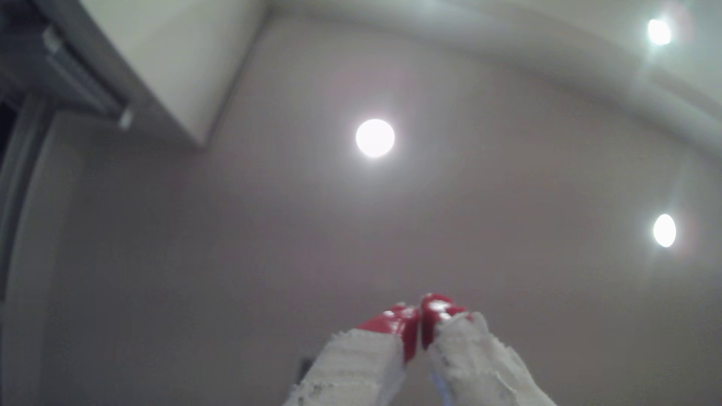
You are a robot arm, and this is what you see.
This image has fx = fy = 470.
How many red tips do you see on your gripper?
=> There are two red tips on the gripper.
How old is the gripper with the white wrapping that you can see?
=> I can't tell how old the gripper is from this photo.
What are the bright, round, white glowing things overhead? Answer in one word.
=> Lights
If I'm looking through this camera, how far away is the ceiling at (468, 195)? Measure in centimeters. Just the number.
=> 95.5
